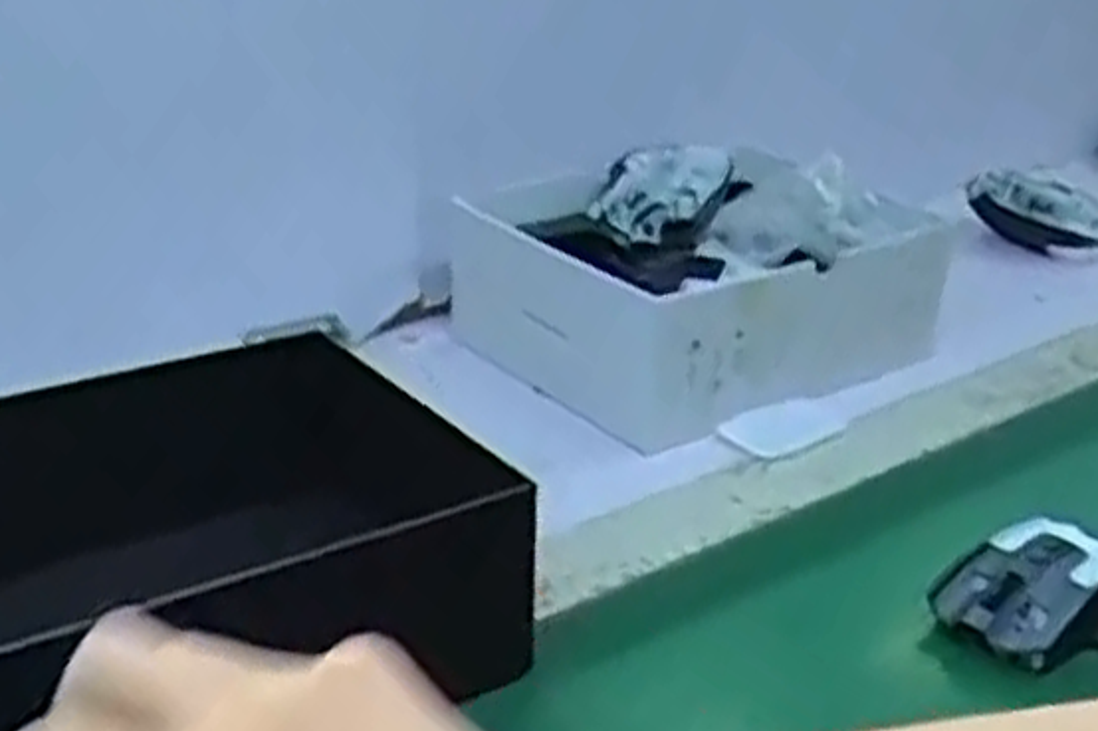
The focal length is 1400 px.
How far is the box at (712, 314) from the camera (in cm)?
85.0
